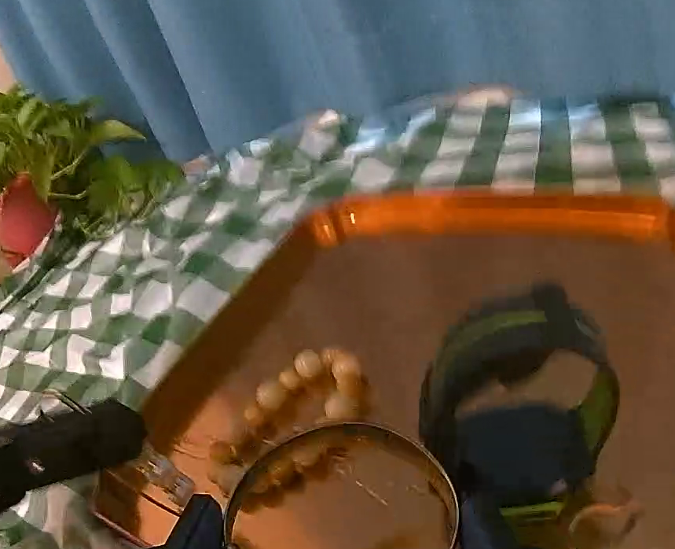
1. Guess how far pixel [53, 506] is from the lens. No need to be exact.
~19 centimetres
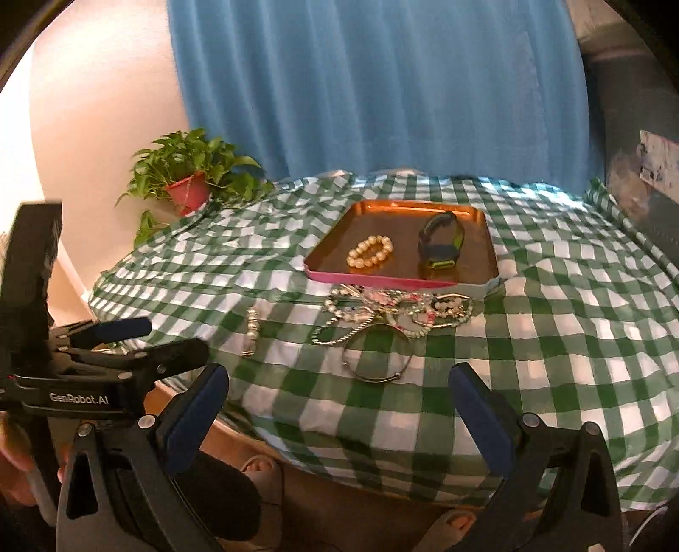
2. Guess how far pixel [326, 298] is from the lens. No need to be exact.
~30 centimetres
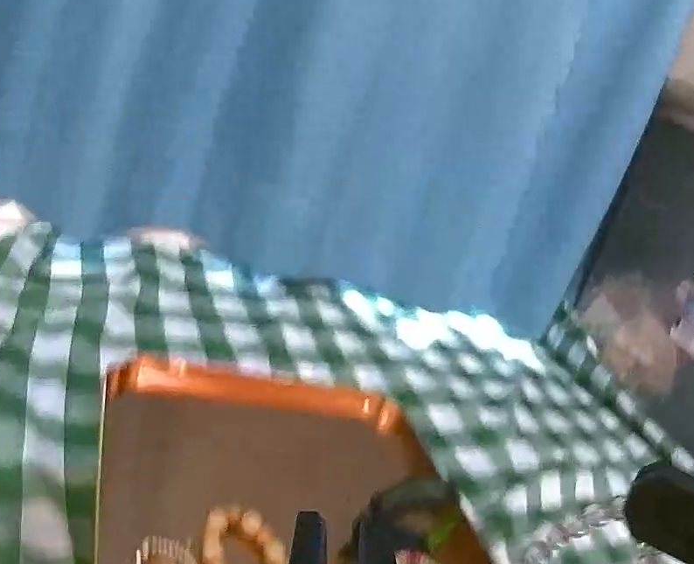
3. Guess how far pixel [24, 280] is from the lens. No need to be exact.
~44 centimetres
